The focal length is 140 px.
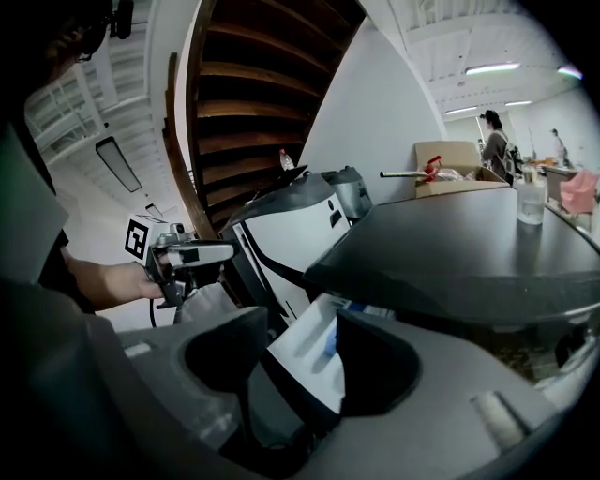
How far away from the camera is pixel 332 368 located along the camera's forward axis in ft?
0.473

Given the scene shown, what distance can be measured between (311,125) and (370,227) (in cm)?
162.8

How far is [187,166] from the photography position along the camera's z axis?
3.897 feet

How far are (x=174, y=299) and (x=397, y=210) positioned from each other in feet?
2.127

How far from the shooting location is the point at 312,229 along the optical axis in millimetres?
547

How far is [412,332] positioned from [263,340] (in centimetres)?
9.1

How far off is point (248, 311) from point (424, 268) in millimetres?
240

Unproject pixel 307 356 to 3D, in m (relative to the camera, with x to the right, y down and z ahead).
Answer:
(0.010, 0.179, 0.179)

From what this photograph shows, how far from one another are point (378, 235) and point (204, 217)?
4.983 ft

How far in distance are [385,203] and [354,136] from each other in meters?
1.133

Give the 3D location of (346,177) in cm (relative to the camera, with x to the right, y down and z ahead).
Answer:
(37.0, -49.8, 106.3)

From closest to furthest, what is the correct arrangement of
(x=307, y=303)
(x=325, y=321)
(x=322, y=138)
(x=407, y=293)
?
(x=407, y=293) < (x=325, y=321) < (x=307, y=303) < (x=322, y=138)

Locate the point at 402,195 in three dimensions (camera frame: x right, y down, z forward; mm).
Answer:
(1048, -450, 1239)

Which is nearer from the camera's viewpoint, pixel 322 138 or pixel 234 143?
pixel 234 143

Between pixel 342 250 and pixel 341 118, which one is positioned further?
pixel 341 118

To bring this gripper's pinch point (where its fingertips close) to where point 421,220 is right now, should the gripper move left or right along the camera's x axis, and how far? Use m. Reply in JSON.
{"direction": "right", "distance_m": 0.323}

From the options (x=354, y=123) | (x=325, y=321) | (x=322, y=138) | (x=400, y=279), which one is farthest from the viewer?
(x=322, y=138)

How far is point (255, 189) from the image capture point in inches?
64.41

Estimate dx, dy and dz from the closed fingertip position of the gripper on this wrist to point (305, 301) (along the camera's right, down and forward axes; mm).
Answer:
(28, 227, 500)

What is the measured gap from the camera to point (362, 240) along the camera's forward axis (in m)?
0.348

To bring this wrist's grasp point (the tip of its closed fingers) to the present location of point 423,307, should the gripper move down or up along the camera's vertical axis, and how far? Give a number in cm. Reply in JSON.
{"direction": "down", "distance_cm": 2.7}

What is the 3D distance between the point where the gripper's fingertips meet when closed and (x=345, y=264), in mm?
200

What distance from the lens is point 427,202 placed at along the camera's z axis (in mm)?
380

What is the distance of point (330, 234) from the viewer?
0.598 meters

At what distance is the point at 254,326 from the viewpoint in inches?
3.14

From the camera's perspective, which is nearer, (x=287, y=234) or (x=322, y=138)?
(x=287, y=234)

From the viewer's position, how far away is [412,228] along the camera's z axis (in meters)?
0.294
